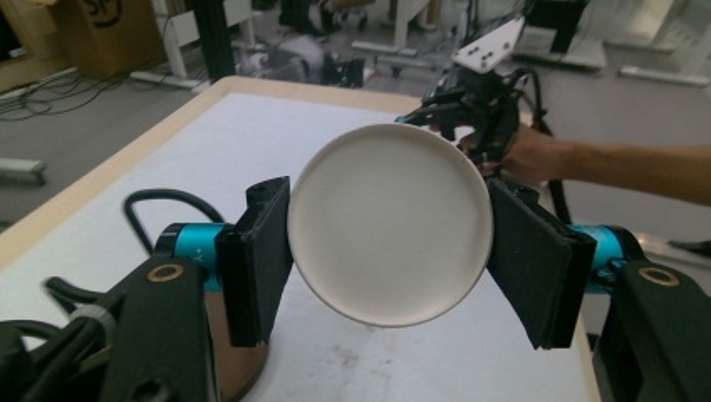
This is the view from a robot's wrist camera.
[request] How far off is the point at (17,263) from whoever took this picture? Roughly is fine.
[reply] 33 centimetres
[request] How far off is the point at (339,371) from whoever took this picture? Roughly is fine.
[reply] 27 centimetres
[request] How far off is the point at (29,211) from whoever took this picture? Roughly is fine.
[reply] 124 centimetres
[request] How far off is the point at (170,247) from whoever took this picture? Roughly is fine.
[reply] 8 centimetres
[request] How far off is the point at (306,116) from whoever took this picture? Roughly is fine.
[reply] 58 centimetres
[request] How far off is the point at (591,36) from whoever took this picture? Roughly is fine.
[reply] 293 centimetres
[request] So how far away from us is the point at (88,154) in this picture? Roughly is fine.
[reply] 152 centimetres
